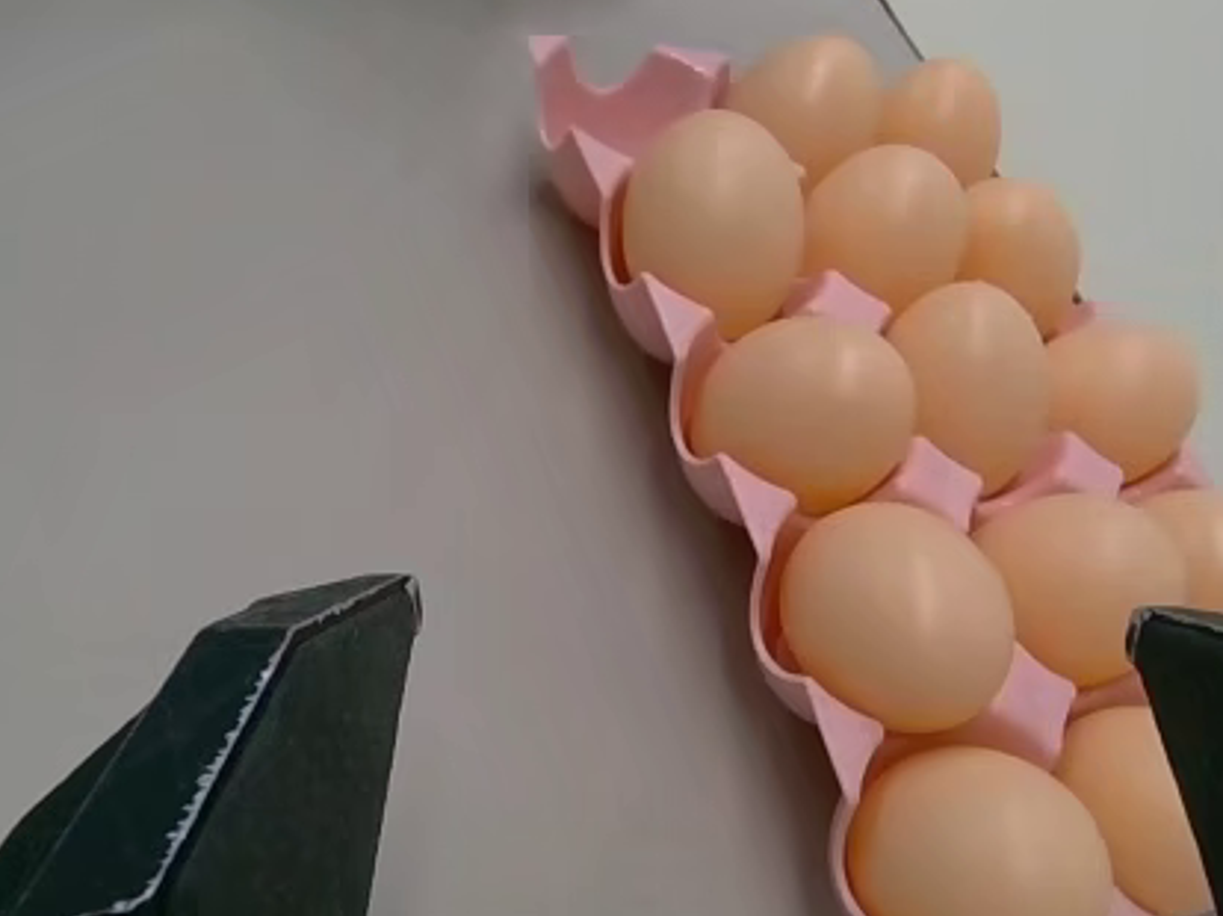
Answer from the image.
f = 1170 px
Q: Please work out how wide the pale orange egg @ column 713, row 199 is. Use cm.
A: Just about 4 cm.
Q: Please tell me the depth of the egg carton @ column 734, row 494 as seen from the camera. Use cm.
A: The camera is 21 cm from the egg carton @ column 734, row 494.
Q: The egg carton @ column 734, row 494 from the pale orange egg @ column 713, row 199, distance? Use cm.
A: 7 cm
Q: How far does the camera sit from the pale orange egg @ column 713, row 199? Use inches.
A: It's 9 in away.
